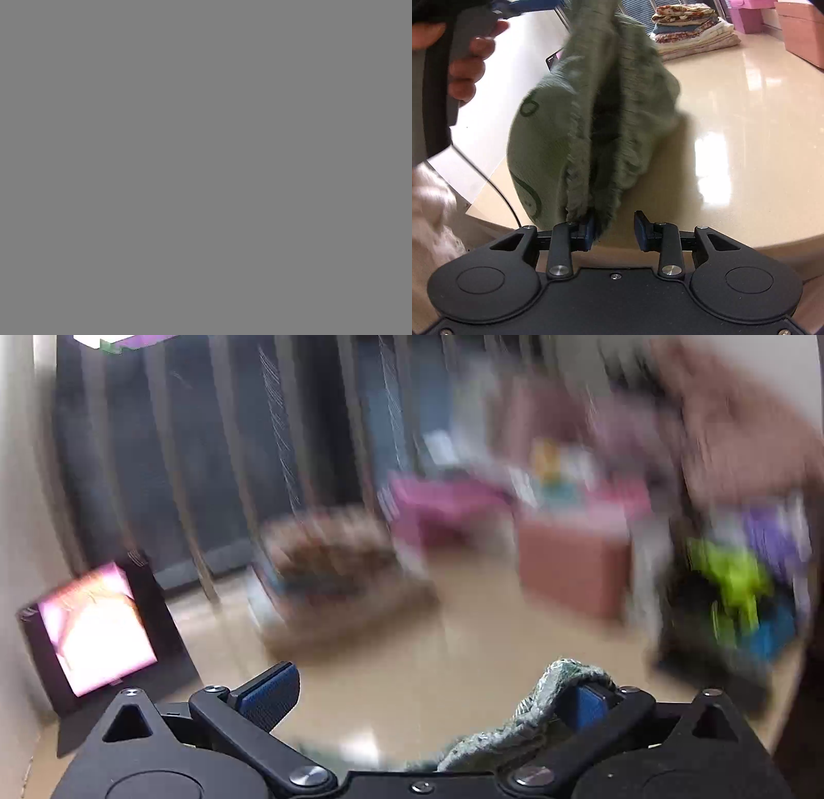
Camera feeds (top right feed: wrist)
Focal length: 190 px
distance from camera to the glossy beige floor at (733, 108)? Answer in a sentence. Answer: The camera is 20.8 centimeters from the glossy beige floor at (733, 108).
Does point (712, 66) sit beyond the 10 centimeters mark from the camera? Answer: Yep
How far do you reckon point (691, 178) is from point (712, 66)? Tell me briefly. Answer: Looks like 29.7 centimeters.
Which has more distance from the camera: point (522, 36) or point (752, 57)? Tell me briefly. Answer: Point (522, 36), I'd say.
Depth of point (481, 86) from the viewer? Answer in a sentence. Answer: It's 47.5 centimeters away.
Tell me the distance from the camera to point (738, 86). Tell me briefly. Answer: 23.6 centimeters from the camera.
Identify the one closer to the camera: point (691, 178) or point (687, 138). Answer in a sentence. Answer: That would be point (691, 178).
How far off is the glossy beige floor at (733, 108) from point (752, 57)? Tell me briefly. Answer: Looks like 23.0 centimeters.
